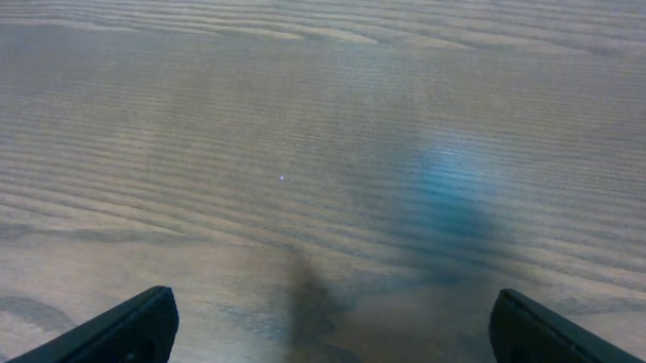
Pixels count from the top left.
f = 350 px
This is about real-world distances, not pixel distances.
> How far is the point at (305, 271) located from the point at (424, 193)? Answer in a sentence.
I get 84 millimeters.
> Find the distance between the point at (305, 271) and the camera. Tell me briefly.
Looks like 189 millimeters.
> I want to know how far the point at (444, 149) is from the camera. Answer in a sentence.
The camera is 220 millimeters from the point at (444, 149).
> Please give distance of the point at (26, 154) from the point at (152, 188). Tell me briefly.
Roughly 110 millimeters in a straight line.
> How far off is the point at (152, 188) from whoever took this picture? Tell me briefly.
About 226 millimeters from the camera.
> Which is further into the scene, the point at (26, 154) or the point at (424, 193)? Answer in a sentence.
The point at (26, 154) is farther.
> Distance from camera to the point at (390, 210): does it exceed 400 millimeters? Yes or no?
No.
